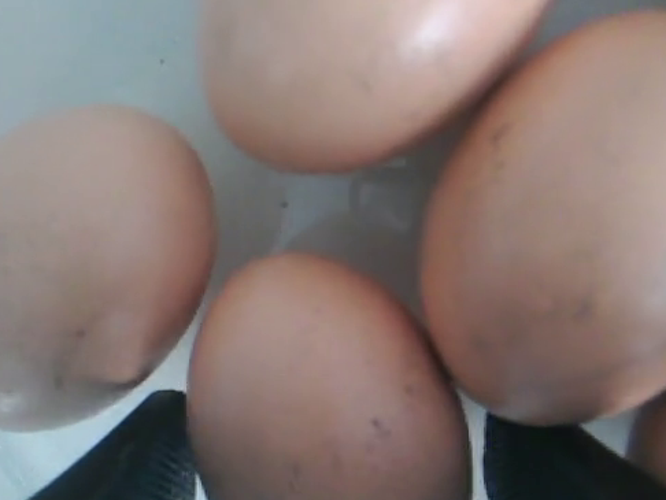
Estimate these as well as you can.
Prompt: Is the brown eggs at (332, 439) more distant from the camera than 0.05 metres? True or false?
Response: True.

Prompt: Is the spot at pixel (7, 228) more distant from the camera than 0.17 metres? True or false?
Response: False.

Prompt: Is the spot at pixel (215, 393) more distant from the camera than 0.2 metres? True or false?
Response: False.

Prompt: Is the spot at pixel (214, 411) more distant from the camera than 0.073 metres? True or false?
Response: True.

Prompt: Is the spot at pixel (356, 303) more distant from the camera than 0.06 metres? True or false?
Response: True.

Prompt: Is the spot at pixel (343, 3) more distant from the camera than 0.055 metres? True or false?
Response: True.

